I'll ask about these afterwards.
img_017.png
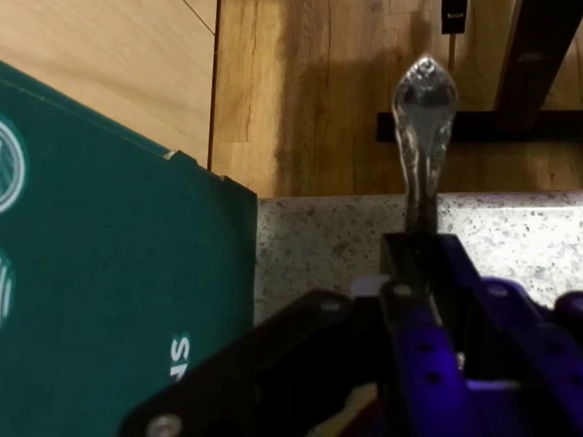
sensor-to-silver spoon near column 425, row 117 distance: 17 cm.
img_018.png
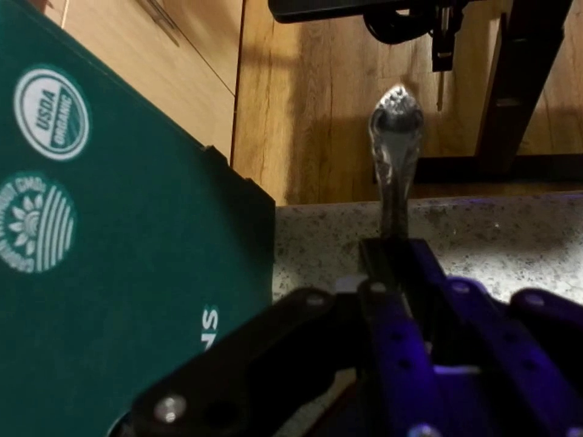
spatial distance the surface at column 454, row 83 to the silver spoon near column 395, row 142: 123 cm.
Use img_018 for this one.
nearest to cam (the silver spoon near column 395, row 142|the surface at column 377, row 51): The silver spoon near column 395, row 142.
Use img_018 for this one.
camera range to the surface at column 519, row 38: 60 cm.
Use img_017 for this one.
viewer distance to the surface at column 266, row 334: 11 cm.
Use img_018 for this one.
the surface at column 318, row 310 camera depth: 12 cm.
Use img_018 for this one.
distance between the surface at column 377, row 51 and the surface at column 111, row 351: 135 cm.
